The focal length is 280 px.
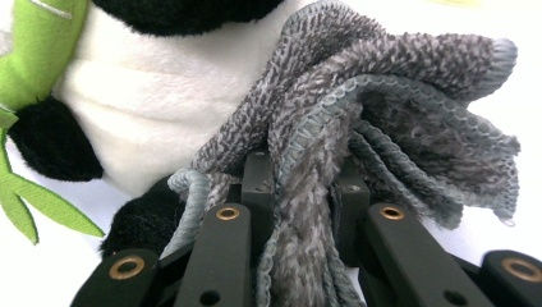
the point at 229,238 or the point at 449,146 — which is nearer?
the point at 229,238

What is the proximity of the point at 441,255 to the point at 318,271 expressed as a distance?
0.090ft

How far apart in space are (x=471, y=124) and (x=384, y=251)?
52 mm

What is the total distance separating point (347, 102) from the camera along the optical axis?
0.264 feet

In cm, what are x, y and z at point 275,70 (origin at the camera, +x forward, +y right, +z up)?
(8.8, 0.2, 2.6)

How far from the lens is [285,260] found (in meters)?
0.069

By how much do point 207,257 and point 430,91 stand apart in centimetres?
7.8

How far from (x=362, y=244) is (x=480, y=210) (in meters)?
0.093

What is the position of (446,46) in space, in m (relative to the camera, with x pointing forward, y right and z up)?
(0.078, 0.050, 0.030)

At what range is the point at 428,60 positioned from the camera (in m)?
0.079

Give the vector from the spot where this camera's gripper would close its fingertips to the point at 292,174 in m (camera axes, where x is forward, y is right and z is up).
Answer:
(-0.035, -0.003, 0.001)

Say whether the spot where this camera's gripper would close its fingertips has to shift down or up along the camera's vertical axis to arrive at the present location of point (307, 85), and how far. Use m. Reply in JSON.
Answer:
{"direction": "up", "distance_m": 0.026}

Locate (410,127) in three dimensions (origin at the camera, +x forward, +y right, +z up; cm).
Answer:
(9.3, 4.7, 0.9)

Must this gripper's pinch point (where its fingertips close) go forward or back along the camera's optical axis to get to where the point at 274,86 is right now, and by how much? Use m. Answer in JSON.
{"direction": "back", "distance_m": 0.024}

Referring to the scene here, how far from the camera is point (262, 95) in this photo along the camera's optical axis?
90 mm

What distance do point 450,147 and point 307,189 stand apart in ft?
0.170

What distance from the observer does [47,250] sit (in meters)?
0.178

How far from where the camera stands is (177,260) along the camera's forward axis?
6.3 cm

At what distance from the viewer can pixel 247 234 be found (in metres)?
0.063

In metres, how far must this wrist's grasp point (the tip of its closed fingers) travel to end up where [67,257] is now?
0.160

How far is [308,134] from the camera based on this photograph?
0.078 meters

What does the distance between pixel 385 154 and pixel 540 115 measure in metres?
0.124

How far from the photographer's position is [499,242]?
12.3 centimetres

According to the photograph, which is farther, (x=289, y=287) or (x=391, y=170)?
(x=391, y=170)
